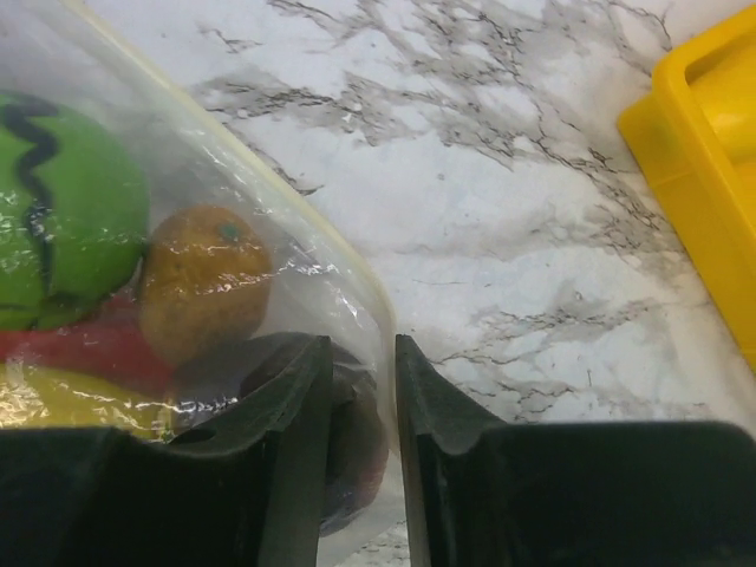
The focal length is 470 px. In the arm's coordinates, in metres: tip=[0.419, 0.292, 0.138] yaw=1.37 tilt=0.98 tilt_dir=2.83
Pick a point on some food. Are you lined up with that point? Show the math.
Food: at (206, 277)
Going straight down, the gripper lands at: (337, 342)
Error right in the image ≈ -0.054 m
Error up in the image ≈ 0.025 m
Image right, in the arm's axes = (cos(yaw), sin(yaw)) = (cos(1.37), sin(1.37)) = (0.199, 0.980)
Image up, in the arm's axes = (-sin(yaw), cos(yaw)) = (-0.980, 0.199)
Move = error right × image right + error up × image up = -0.054 × (0.199, 0.980) + 0.025 × (-0.980, 0.199) = (-0.035, -0.048) m
Goal = tip + move = (0.419, 0.292) + (-0.035, -0.048) = (0.384, 0.244) m
Distance to move = √((-0.035)² + (-0.048)²) = 0.059 m
Lined up (within 0.02 m)? 0.059 ≥ 0.02, so no
